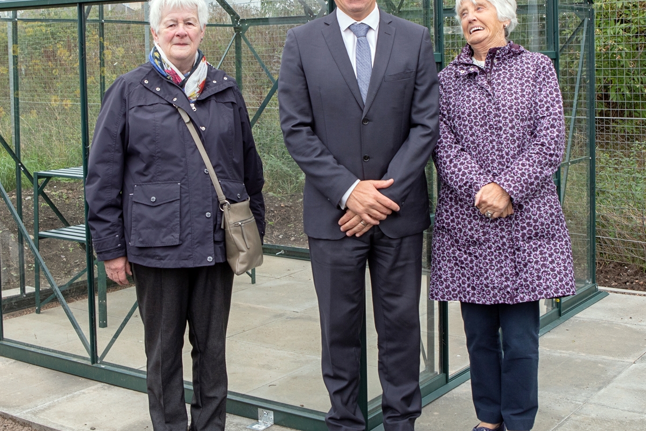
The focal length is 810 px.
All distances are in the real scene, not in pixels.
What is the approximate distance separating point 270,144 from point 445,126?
41.9 inches

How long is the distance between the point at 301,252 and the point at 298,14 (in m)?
1.12

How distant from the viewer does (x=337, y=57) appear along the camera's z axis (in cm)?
289

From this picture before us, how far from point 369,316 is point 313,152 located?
87 cm

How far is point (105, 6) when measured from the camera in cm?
387

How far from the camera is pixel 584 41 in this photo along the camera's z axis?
218 inches

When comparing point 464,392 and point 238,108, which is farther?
point 464,392

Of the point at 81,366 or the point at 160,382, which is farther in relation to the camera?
the point at 81,366

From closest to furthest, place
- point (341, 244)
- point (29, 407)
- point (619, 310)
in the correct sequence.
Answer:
point (341, 244) → point (29, 407) → point (619, 310)

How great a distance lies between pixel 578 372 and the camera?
4118 mm

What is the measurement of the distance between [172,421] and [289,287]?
1.07 m

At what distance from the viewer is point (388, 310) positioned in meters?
3.04

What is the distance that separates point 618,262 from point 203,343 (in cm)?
452

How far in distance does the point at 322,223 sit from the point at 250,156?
1.49ft

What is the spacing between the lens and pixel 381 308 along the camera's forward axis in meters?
3.06

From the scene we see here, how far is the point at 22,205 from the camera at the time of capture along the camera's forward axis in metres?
4.55

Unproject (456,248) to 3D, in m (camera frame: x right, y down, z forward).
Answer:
(0.51, 0.12, 3.10)

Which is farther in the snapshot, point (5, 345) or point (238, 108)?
point (5, 345)

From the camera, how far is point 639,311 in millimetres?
5270

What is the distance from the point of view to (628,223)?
657cm

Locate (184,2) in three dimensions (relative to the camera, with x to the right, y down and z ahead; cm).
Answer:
(-49, -75, 284)

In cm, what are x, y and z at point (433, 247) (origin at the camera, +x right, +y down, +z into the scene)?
(43, 12, 318)

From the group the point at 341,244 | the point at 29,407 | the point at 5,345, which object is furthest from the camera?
the point at 5,345
